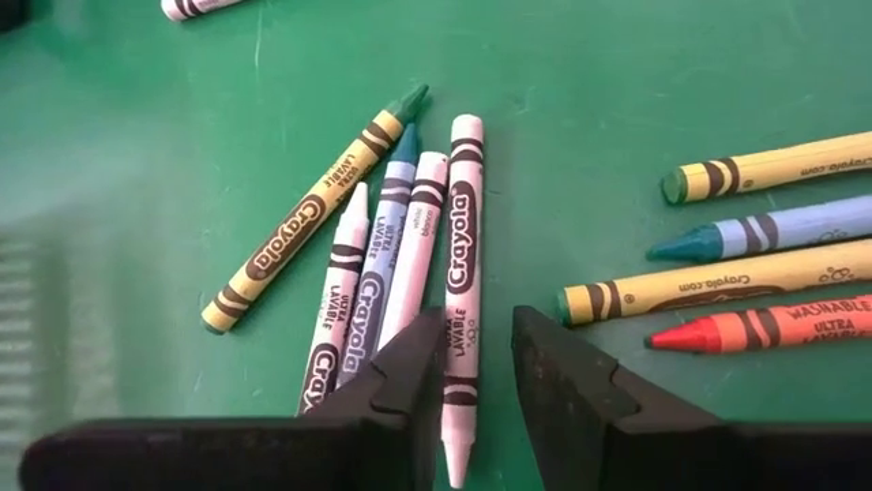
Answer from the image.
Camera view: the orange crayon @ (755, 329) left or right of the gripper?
right
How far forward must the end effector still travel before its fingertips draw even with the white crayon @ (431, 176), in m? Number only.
0.020
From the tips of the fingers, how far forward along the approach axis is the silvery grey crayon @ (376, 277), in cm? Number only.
0.8
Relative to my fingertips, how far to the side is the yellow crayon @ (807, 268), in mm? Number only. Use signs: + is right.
70
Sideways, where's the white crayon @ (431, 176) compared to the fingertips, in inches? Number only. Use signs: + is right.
-0.5
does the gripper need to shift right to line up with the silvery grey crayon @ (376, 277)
No.
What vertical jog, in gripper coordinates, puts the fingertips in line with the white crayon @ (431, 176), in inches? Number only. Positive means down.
-1.3
